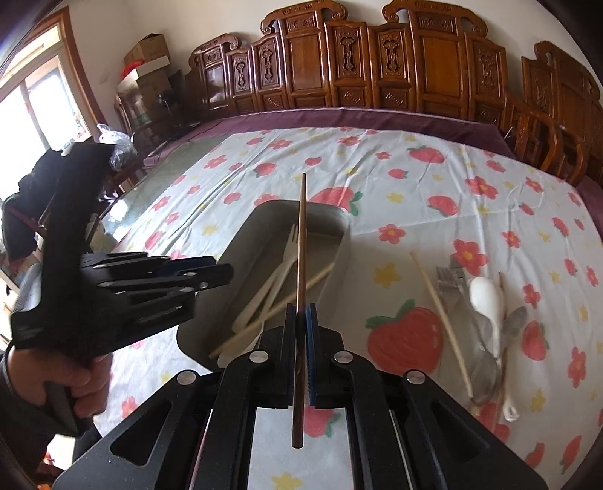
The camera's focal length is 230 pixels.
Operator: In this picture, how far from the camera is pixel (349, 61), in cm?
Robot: 84.6 centimetres.
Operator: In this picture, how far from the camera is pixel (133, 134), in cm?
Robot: 113.4 centimetres.
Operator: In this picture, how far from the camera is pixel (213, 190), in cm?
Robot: 45.7 centimetres.
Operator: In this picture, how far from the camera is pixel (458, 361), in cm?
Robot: 16.9 centimetres.
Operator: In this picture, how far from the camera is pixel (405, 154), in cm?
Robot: 40.7 centimetres.
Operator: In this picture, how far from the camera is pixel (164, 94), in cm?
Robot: 115.3 centimetres.
